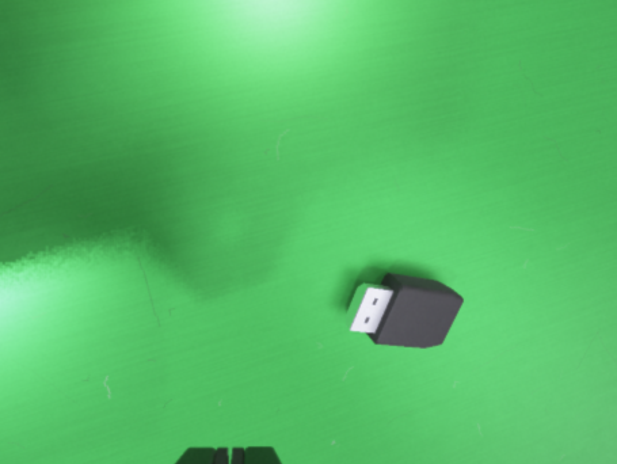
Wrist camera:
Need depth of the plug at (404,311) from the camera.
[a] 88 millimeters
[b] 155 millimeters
[b]
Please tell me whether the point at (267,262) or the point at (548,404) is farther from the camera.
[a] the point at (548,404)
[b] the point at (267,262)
[a]
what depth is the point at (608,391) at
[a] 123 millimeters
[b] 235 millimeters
[b]
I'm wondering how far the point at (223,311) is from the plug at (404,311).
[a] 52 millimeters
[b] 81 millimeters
[a]
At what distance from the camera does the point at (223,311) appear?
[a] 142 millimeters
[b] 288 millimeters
[a]
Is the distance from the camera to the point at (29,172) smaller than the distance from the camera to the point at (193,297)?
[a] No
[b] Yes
[b]
